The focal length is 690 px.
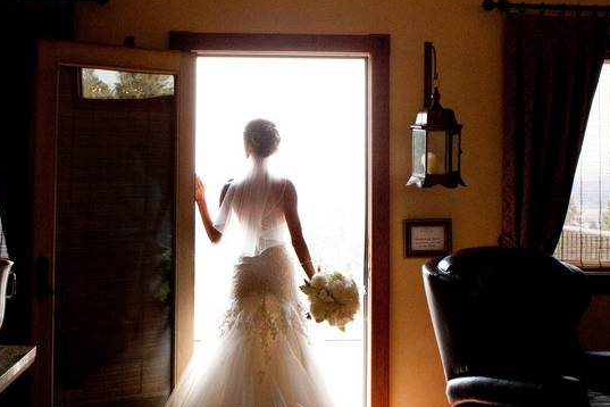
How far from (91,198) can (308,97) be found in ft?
11.3

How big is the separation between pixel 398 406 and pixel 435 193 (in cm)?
122

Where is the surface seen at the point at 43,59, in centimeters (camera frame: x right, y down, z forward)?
(-130, -72, 342)

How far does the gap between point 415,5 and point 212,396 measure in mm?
2380

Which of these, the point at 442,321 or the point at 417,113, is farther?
the point at 417,113

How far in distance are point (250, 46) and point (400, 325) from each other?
1.76 m

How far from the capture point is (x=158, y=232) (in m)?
3.70

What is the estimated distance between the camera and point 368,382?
3876 mm

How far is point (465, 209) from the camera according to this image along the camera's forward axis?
3.91 m

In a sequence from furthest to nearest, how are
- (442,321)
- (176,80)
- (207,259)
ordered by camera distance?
(207,259) → (176,80) → (442,321)

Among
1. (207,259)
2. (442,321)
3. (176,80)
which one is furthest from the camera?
(207,259)

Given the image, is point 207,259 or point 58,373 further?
point 207,259

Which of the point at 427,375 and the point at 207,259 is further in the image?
the point at 207,259

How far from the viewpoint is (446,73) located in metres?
3.91

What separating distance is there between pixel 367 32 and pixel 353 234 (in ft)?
10.4

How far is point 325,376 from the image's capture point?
11.4 ft

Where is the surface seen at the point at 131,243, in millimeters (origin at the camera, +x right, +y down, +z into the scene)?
(-927, 215, 3655)

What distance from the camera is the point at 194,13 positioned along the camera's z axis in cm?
380

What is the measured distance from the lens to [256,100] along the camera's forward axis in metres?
6.61

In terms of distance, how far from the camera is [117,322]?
3.64 metres

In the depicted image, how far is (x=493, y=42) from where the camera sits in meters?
3.92

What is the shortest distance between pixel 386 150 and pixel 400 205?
32cm

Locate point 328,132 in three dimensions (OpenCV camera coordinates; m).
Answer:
(0.23, -0.69, 6.70)
